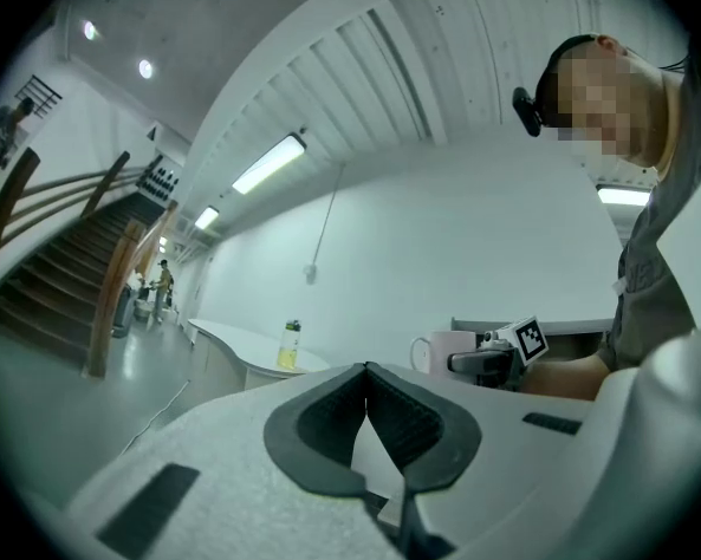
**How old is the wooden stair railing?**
The photo can't tell me that.

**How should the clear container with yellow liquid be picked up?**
Grip it gently around its sides and keep it upright so the liquid doesn't spill.

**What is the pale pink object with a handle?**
It is a mug.

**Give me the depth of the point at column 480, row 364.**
From the viewpoint of this photo, the point at column 480, row 364 is 20 cm away.

